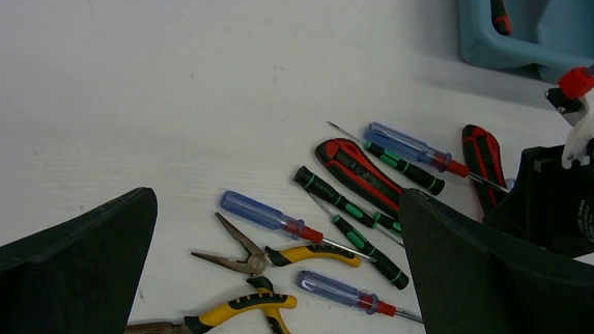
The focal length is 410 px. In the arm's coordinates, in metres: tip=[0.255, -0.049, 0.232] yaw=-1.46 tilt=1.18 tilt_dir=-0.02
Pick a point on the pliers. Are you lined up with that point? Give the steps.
Pliers: pixel (260, 259)
Going straight down, the gripper lands at: (207, 238)
Offset right in the image ≈ 0.046 m
Offset up in the image ≈ -0.018 m
Image right, in the arm's axes = (cos(yaw), sin(yaw)) = (cos(-1.46), sin(-1.46)) = (0.111, -0.994)
Image up, in the arm's axes = (-sin(yaw), cos(yaw)) = (0.994, 0.111)
Move = offset right × image right + offset up × image up = 0.046 × (0.111, -0.994) + (-0.018) × (0.994, 0.111) = (-0.013, -0.048) m
New position = tip + move = (0.255, -0.049) + (-0.013, -0.048) = (0.242, -0.097) m
Distance to move = √((-0.013)² + (-0.048)²) = 0.050 m
Lined up (within 0.02 m)? 0.050 ≥ 0.02, so no
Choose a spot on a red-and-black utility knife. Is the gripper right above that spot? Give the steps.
Red-and-black utility knife: pixel (343, 159)
Going straight down, the gripper lands at: (207, 238)
Offset right in the image ≈ 0.130 m
Offset up in the image ≈ 0.080 m
Image right, in the arm's axes = (cos(yaw), sin(yaw)) = (cos(-1.46), sin(-1.46)) = (0.111, -0.994)
Image up, in the arm's axes = (-sin(yaw), cos(yaw)) = (0.994, 0.111)
Move = offset right × image right + offset up × image up = 0.130 × (0.111, -0.994) + 0.080 × (0.994, 0.111) = (0.094, -0.120) m
New position = tip + move = (0.255, -0.049) + (0.094, -0.120) = (0.349, -0.169) m
Distance to move = √(0.094² + (-0.120)²) = 0.152 m
Lined up (within 0.02 m)? 0.152 ≥ 0.02, so no
